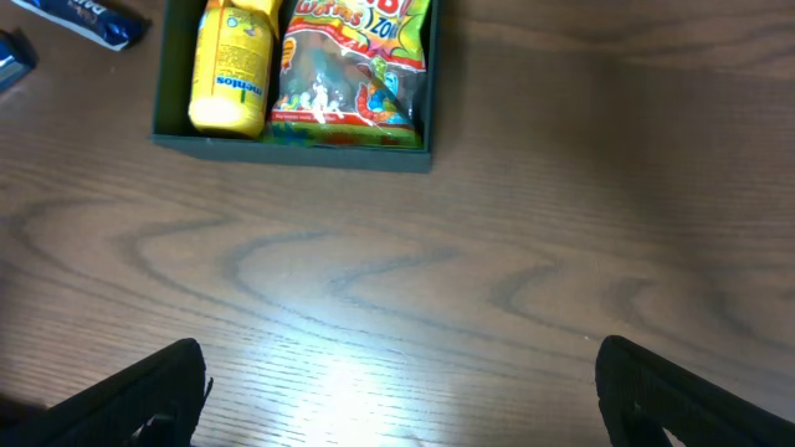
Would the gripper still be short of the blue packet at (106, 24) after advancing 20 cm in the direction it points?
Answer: yes
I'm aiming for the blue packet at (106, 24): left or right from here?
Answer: left
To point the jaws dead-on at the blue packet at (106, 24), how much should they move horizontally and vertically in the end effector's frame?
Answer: left 25.0 cm and up 8.4 cm
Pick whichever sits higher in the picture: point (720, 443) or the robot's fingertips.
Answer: the robot's fingertips
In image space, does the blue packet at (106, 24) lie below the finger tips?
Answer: no
